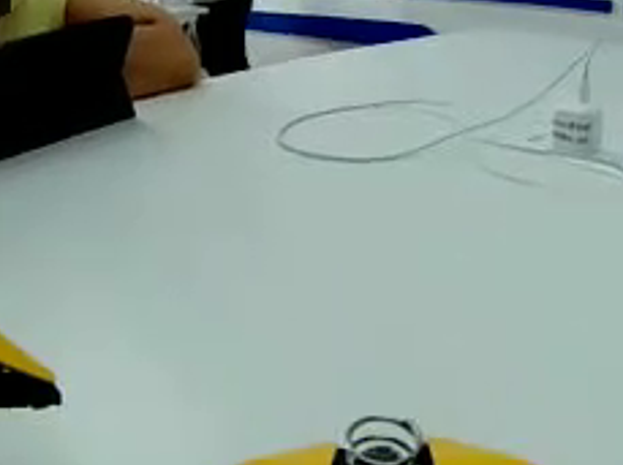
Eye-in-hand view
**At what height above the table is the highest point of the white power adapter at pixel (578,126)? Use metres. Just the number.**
0.040

